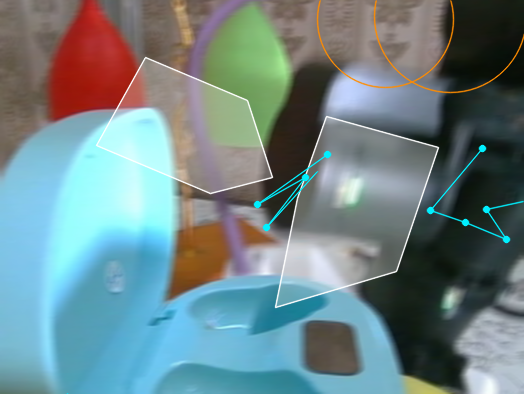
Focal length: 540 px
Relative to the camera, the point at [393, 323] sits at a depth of 26.0 cm.
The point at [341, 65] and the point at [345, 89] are 0.9 cm apart.
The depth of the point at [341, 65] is 19.2 cm.
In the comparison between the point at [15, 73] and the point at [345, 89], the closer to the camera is the point at [345, 89].
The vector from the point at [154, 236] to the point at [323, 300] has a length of 3.4 cm.
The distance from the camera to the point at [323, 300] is 9.6 cm.
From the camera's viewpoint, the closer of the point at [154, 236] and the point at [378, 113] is the point at [154, 236].
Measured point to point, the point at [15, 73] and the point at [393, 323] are 58.0 cm apart.
